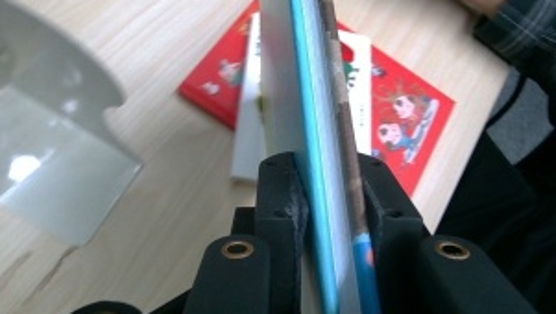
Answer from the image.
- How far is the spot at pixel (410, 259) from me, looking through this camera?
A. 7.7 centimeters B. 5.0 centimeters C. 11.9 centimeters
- A. 7.7 centimeters
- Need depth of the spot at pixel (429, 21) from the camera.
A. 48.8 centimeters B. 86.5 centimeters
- A. 48.8 centimeters
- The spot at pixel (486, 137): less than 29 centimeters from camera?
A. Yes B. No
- B. No
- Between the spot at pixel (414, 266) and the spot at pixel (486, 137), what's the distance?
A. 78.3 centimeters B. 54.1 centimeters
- B. 54.1 centimeters
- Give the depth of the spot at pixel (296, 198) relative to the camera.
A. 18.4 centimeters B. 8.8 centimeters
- B. 8.8 centimeters
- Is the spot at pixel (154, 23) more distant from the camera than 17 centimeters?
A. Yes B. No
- A. Yes
